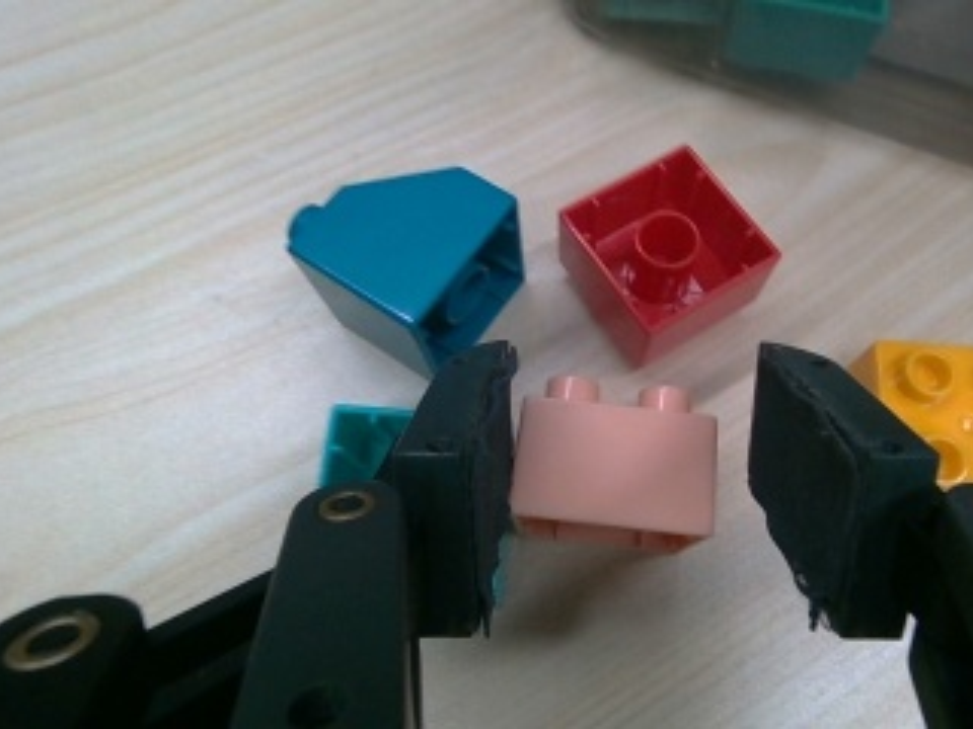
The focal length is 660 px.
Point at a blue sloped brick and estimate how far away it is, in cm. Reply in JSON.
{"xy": [405, 259], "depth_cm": 11.6}
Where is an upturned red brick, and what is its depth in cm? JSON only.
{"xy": [667, 253], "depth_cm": 13.7}
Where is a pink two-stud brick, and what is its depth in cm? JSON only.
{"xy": [618, 463], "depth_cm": 8.8}
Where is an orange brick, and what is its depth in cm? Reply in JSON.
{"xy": [968, 417], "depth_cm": 12.0}
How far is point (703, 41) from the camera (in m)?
0.16
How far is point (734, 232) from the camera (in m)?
0.13
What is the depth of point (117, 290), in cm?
14.9
